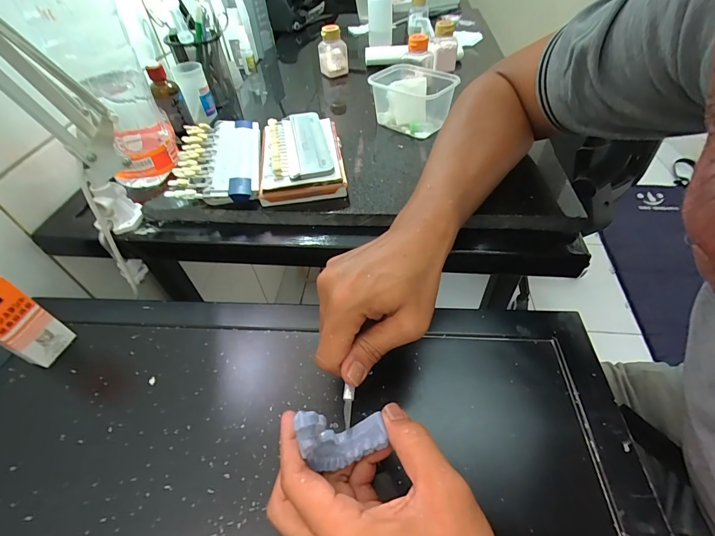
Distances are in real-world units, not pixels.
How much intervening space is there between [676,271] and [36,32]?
5.838ft

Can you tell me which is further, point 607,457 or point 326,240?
point 326,240

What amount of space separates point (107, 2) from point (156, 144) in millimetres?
140

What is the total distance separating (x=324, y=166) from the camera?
1.224ft

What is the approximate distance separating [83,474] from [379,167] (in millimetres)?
400

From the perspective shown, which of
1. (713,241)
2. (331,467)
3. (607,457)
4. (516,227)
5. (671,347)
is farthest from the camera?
(671,347)

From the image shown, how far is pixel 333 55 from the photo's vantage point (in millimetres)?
611

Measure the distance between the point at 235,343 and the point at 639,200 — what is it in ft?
6.240

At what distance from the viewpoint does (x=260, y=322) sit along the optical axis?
0.358 m

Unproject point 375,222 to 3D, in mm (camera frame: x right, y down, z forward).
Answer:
(19, -49, 367)

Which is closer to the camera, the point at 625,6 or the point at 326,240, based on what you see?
the point at 625,6

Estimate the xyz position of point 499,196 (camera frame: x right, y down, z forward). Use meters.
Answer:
(0.144, -0.072, 0.347)

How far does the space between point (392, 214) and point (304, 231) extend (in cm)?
10.0

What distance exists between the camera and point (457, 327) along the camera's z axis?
34.3 cm

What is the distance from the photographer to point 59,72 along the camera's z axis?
295 millimetres

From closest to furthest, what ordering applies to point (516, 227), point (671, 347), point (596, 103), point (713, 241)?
point (713, 241), point (596, 103), point (516, 227), point (671, 347)

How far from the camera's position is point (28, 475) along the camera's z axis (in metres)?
0.273

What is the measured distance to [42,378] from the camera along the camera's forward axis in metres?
0.330

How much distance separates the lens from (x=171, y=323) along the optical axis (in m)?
0.363

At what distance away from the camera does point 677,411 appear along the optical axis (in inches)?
14.98

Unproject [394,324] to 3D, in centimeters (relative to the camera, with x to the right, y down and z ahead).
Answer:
(2.7, 4.1, 25.1)

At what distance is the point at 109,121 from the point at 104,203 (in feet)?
0.277
